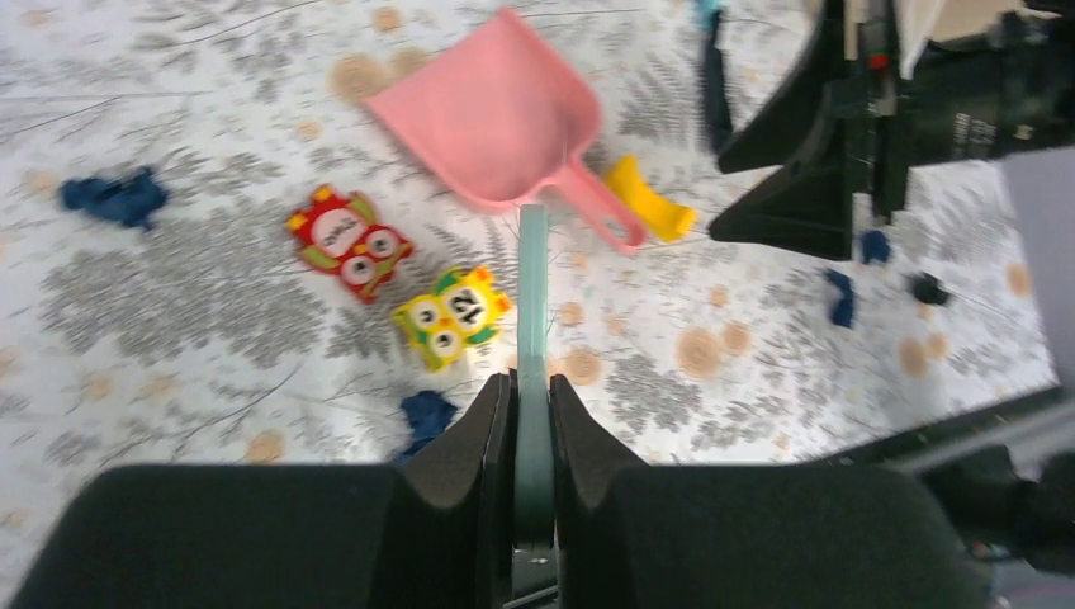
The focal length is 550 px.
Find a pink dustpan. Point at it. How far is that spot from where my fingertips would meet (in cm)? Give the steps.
Where the fingertips would meet: pixel (532, 379), depth ≈ 14.9 cm
Pink dustpan: pixel (495, 113), depth ≈ 41.0 cm
Ahead = object depth - fingertip depth = 41.0 - 14.9 = 26.1 cm
Right of the fingertips ≈ -3.2 cm
Down from the fingertips ≈ -16.7 cm
Straight-line distance = sqrt(ahead^2 + right^2 + down^2) = sqrt(26.1^2 + (-3.2)^2 + (-16.7)^2) = 31.2 cm
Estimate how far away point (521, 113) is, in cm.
41.8
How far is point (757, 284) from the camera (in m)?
0.48
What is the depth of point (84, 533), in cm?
3.3
